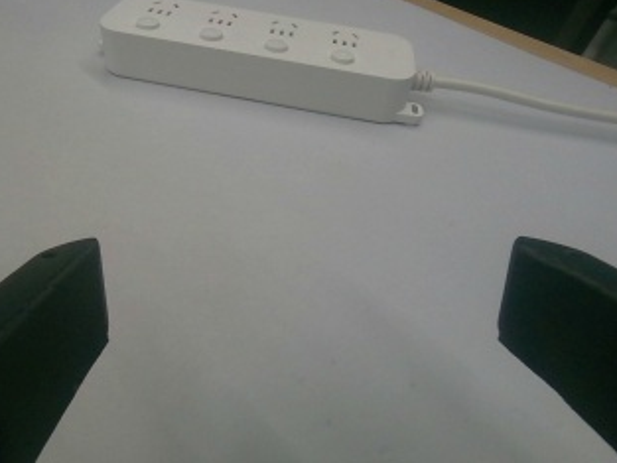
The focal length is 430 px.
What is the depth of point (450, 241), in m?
0.21
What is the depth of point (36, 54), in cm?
29.9
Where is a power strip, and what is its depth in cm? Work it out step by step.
Pixel: (261, 54)
Endpoints: (101, 29), (410, 82)
Apparent size = sqrt((410 - 101)^2 + (82 - 29)^2) = 314 px
Physical size: about 19.3 cm
Depth = focal length * physical size / apparent size = 430 * 19.3 / 314 = 26.4 cm
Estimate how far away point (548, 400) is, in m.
0.16
